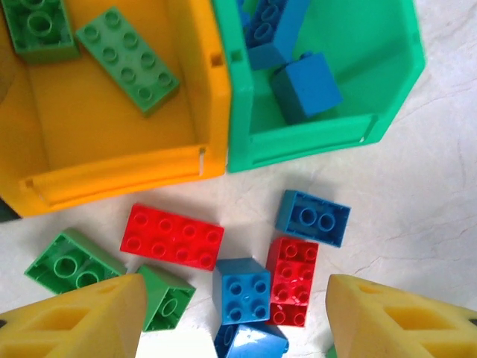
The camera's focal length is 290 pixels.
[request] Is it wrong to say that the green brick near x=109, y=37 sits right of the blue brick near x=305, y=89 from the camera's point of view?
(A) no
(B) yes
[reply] B
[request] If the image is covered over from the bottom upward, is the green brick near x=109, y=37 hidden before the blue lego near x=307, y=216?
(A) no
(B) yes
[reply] A
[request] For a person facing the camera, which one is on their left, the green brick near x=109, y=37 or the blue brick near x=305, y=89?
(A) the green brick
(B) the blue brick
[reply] B
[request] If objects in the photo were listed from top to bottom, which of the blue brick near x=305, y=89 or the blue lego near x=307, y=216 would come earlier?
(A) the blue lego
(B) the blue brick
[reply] B
